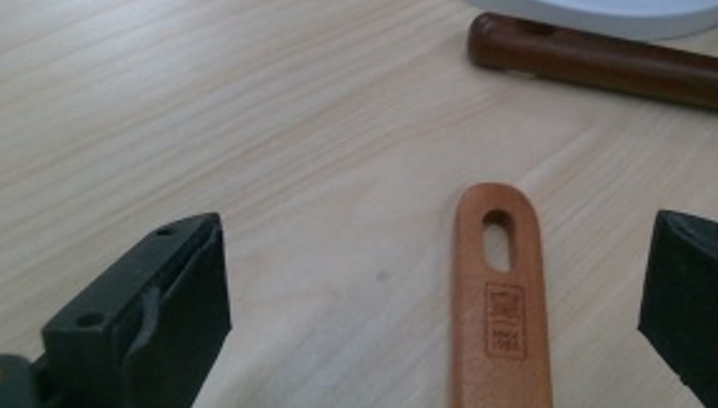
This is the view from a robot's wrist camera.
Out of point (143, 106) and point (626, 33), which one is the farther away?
point (626, 33)
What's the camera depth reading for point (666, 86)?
19.1 centimeters
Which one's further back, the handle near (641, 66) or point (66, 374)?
the handle near (641, 66)
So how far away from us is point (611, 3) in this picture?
21.0 centimeters
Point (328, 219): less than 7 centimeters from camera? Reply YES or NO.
NO
